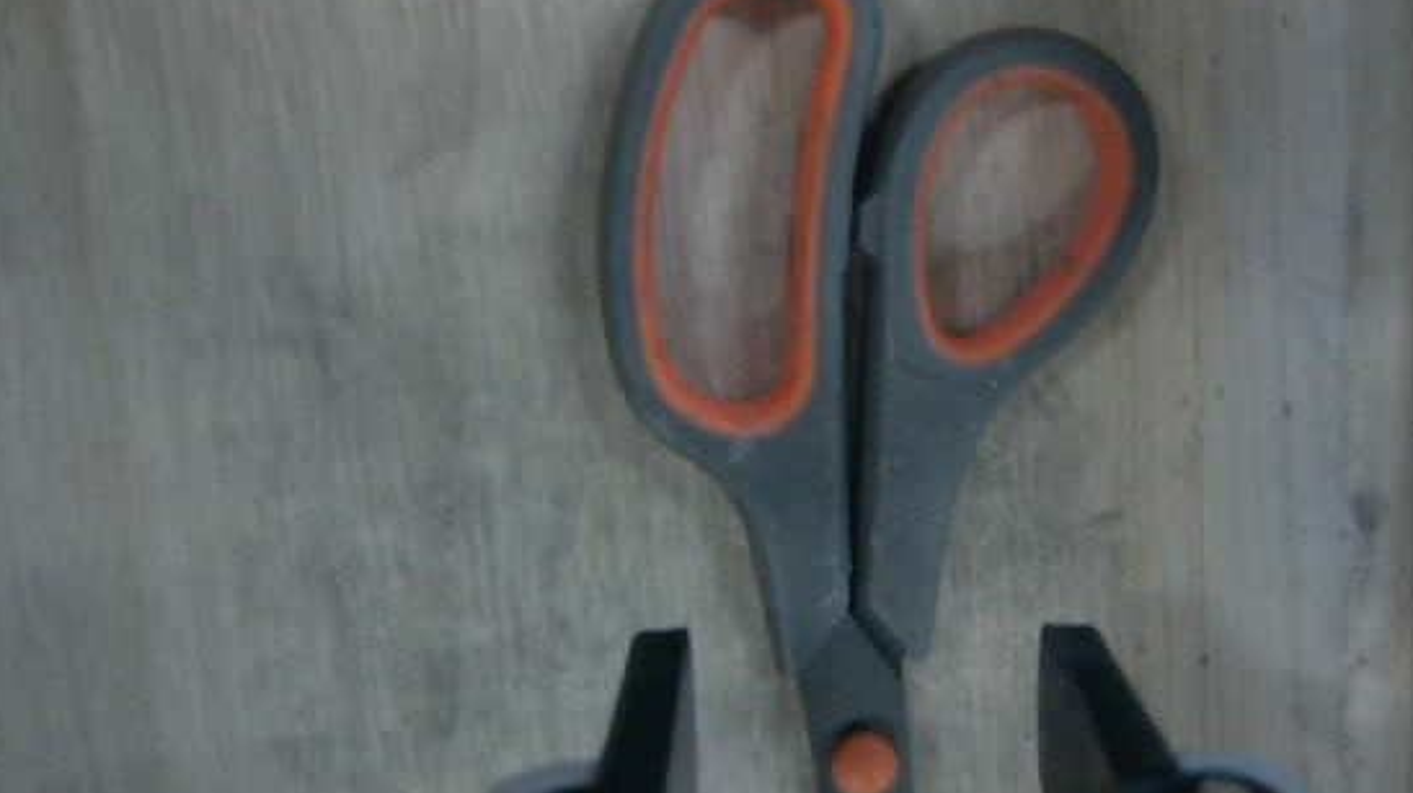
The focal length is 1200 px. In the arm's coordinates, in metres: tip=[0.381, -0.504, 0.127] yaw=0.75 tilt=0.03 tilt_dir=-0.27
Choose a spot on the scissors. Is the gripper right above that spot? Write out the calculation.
Scissors: pixel (820, 502)
Spot straight below the gripper: (855, 639)
Offset right in the picture ≈ -0.005 m
Offset up in the picture ≈ 0.022 m
Picture right, in the arm's axes = (cos(yaw), sin(yaw)) = (cos(0.75), sin(0.75)) = (0.732, 0.682)
Picture up, in the arm's axes = (-sin(yaw), cos(yaw)) = (-0.682, 0.732)
Move = offset right · picture right + offset up · picture up = -0.005 · (0.732, 0.682) + 0.022 · (-0.682, 0.732) = (-0.019, 0.013) m
Target = tip + move = (0.381, -0.504) + (-0.019, 0.013) = (0.362, -0.491) m
Length of the move = √((-0.019)² + 0.013²) = 0.023 m
Lined up (within 0.02 m)? 0.023 ≥ 0.02, so no
